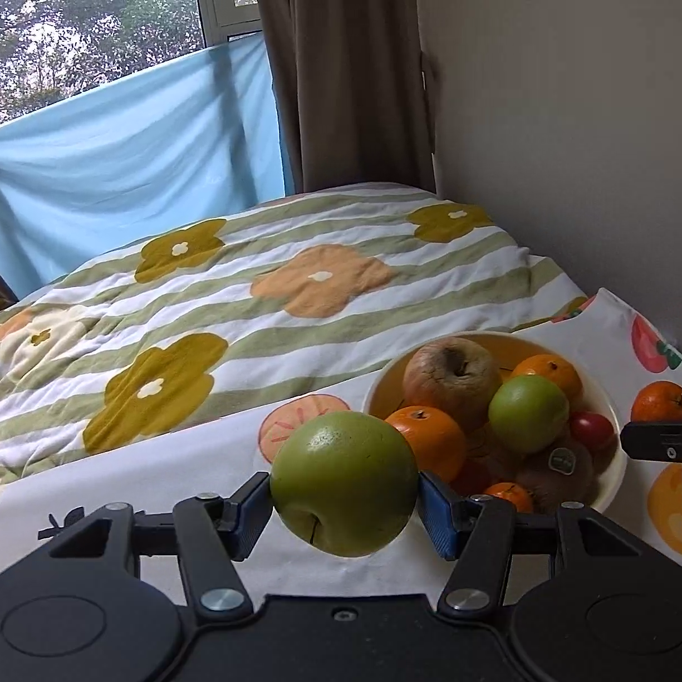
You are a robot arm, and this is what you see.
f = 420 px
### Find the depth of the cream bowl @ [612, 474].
The camera is 24.0 centimetres from the cream bowl @ [612, 474].

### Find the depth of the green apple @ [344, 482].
The camera is 12.5 centimetres from the green apple @ [344, 482].

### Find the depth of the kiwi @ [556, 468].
The camera is 23.5 centimetres from the kiwi @ [556, 468].

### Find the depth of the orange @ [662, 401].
The camera is 15.7 centimetres from the orange @ [662, 401].

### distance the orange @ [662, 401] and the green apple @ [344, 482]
Around 15.7 centimetres.

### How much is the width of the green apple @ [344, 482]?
It's about 5.0 centimetres across.

